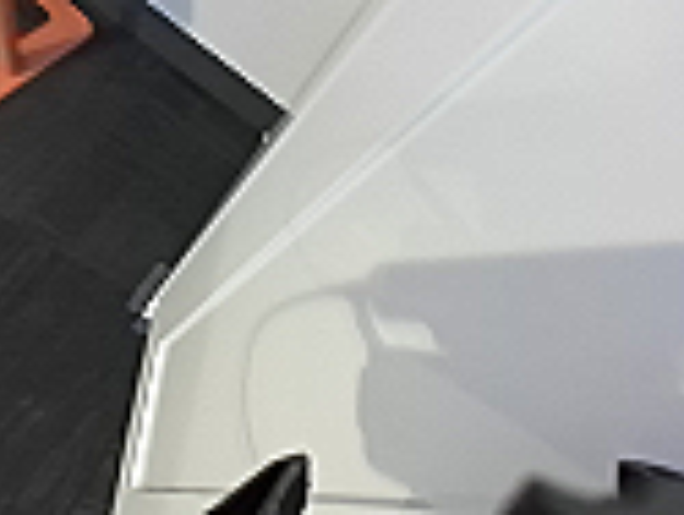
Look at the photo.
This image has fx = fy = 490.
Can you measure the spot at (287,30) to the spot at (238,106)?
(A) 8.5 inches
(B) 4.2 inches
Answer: A
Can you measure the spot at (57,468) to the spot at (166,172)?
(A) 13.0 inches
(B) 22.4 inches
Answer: B
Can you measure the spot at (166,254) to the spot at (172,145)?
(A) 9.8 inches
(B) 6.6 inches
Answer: A
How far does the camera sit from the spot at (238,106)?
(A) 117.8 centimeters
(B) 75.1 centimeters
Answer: A
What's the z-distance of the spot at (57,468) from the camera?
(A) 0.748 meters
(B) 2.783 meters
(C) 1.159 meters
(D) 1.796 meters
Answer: A
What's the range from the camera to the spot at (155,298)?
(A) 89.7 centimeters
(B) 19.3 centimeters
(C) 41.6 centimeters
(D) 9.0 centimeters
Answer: A
